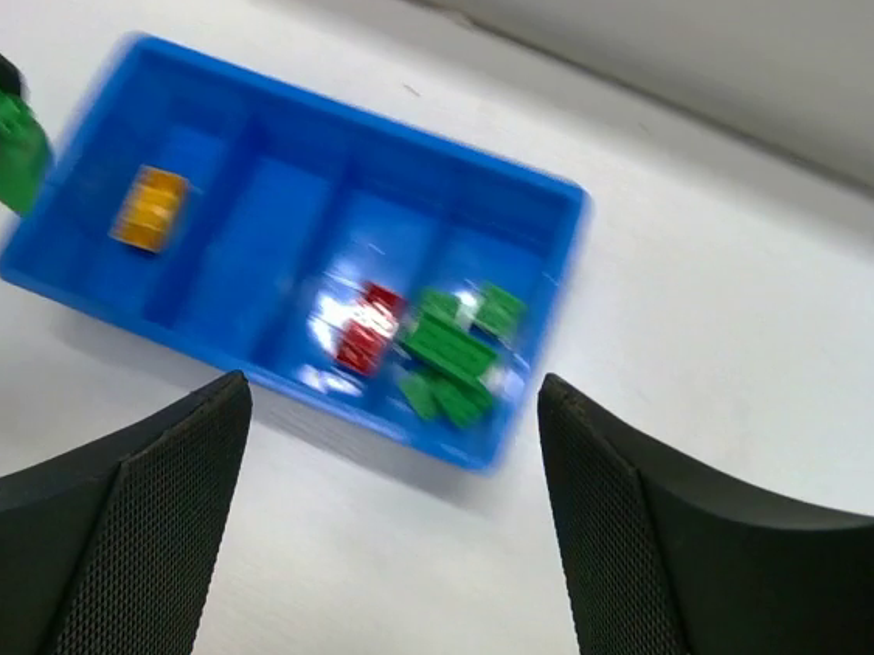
Query: Still short of the yellow lego after the jaws advance 10 centimetres straight ahead?
Result: Yes
Query: Lateral shift needed to align the end effector with the yellow lego? A rough figure will do. Write numbers in words.
Result: Left twenty centimetres
Query: Give the horizontal offset in the image from the fingertips to the blue tray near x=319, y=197. A rough figure will do. Write numbers in words.
Result: Left seven centimetres
